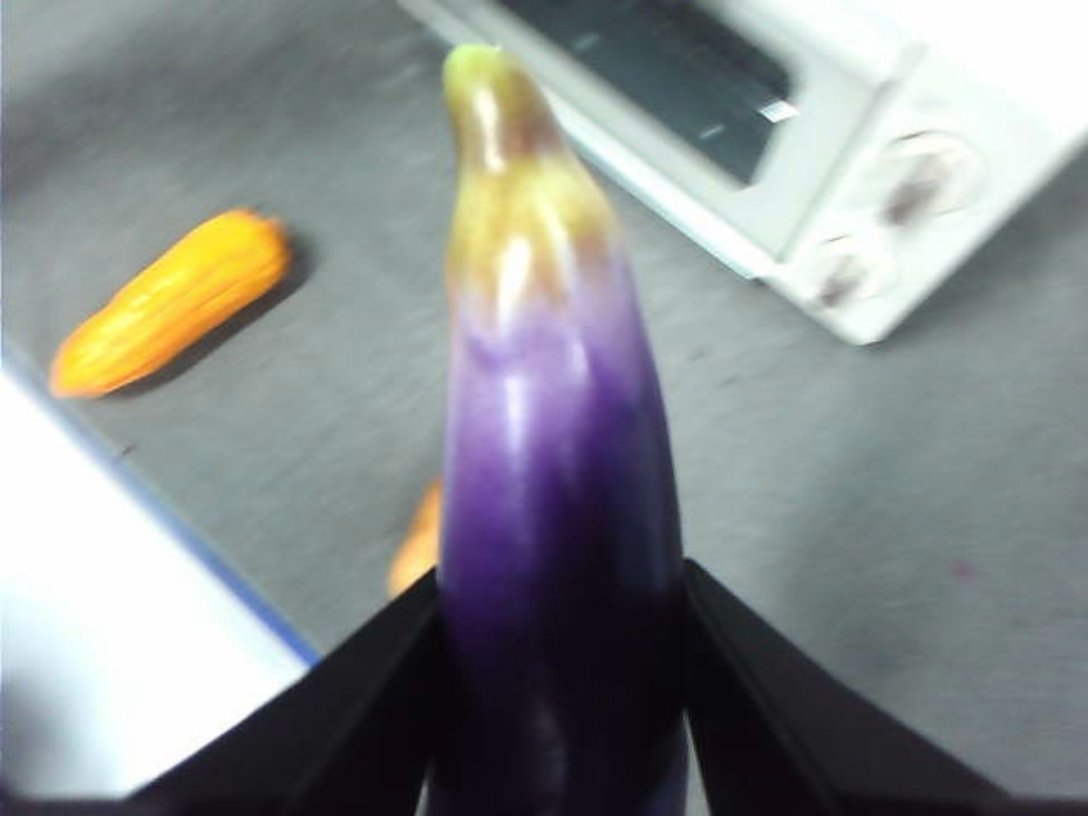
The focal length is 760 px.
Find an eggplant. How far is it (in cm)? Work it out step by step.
Position in the image: (561, 604)
Edge pixels: (446, 430), (667, 430)
Size in pixels = 667 - 446 = 221 px
True size ~ 2.7 cm
Depth = focal length * true size / size in pixels = 760 * 2.7 / 221 = 9.3 cm
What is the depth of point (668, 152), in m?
0.419
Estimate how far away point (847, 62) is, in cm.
29.7
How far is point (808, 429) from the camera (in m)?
0.436
